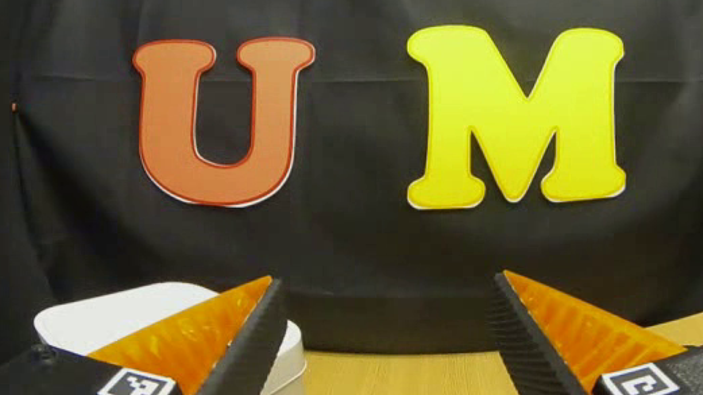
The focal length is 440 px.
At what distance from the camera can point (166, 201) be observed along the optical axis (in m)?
0.697

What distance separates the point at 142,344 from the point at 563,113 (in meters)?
0.649

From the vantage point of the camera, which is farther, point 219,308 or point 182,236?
point 182,236

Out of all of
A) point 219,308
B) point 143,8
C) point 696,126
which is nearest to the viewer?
point 219,308

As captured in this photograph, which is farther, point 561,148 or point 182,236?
point 182,236

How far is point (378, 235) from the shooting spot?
673 mm

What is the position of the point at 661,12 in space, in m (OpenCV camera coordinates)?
(0.539, -0.335, 0.539)

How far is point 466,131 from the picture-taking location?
0.624m

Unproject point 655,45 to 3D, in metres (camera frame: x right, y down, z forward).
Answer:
(0.511, -0.265, 0.551)

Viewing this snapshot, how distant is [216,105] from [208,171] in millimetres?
123

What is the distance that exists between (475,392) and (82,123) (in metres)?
0.842

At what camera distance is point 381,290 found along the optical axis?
0.692 m

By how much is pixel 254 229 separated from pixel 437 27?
1.530 feet

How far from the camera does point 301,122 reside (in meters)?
0.654

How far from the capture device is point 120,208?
27.71 inches

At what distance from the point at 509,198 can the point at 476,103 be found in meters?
0.175

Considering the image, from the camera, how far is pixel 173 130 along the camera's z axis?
0.676 metres

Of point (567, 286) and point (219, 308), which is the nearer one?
point (219, 308)

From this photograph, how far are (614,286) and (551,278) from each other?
0.439ft

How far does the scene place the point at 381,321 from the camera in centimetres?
71.2

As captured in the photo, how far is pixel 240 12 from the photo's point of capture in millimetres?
643

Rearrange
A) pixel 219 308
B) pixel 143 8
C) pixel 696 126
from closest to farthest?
pixel 219 308 < pixel 696 126 < pixel 143 8

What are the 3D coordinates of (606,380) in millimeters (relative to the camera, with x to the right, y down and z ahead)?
(51, 49, 74)
